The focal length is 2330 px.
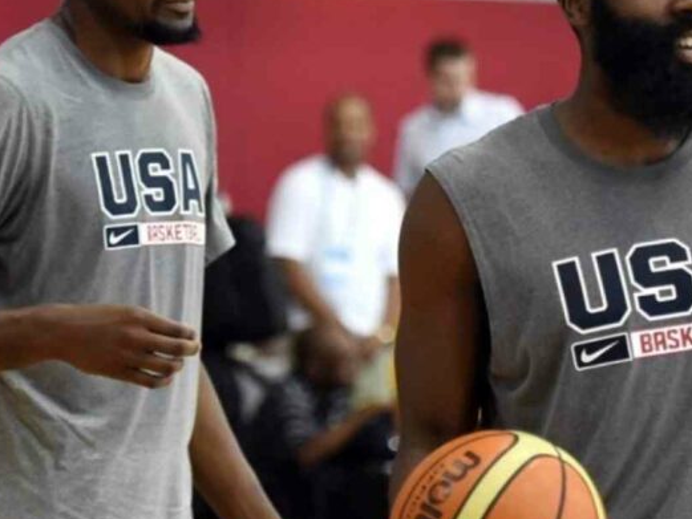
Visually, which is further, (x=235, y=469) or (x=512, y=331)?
(x=235, y=469)

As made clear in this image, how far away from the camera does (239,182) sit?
1362cm

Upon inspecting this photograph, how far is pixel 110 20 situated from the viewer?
3.65m

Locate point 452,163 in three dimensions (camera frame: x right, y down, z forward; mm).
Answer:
(148, -133, 3232)

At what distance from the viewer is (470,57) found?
13124 millimetres

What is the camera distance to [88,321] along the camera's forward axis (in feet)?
10.4

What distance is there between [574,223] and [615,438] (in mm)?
299

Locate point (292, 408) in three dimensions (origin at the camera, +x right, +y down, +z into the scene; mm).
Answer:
(-189, 530, 8324)

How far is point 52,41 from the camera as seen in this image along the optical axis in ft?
12.0

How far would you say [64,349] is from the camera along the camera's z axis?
10.5 ft

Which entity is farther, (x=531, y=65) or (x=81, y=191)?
(x=531, y=65)

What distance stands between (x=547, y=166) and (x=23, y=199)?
0.83 metres

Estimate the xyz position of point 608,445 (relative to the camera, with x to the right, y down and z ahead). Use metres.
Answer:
(0.35, 0.25, 3.11)

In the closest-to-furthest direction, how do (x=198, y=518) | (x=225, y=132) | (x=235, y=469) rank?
(x=235, y=469), (x=198, y=518), (x=225, y=132)

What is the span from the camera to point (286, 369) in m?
9.53

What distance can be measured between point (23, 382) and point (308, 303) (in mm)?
6380

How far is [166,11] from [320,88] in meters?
10.4

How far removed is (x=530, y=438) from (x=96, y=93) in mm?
1012

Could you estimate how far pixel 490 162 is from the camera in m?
3.23

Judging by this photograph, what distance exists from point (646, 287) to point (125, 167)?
90 centimetres

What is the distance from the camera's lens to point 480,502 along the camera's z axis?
292 cm

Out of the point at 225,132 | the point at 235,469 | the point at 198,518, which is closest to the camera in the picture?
the point at 235,469

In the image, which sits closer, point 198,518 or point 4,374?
point 4,374
